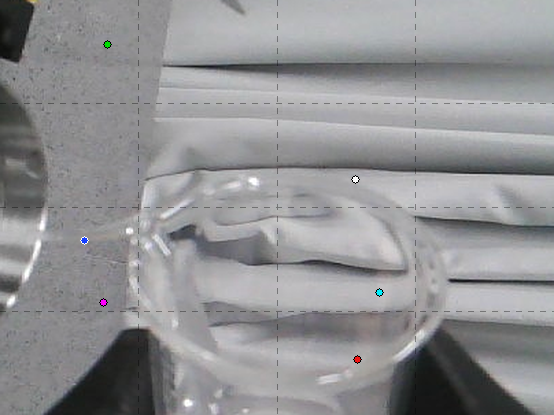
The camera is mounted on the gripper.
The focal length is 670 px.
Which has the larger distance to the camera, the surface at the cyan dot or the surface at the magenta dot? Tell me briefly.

My answer is the surface at the magenta dot.

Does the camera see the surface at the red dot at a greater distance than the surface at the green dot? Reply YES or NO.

NO

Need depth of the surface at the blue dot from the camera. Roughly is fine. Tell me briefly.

It's about 0.56 metres away.

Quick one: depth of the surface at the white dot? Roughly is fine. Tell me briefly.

Close to 0.63 metres.

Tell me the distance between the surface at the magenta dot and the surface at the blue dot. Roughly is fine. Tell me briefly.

~0.08 metres

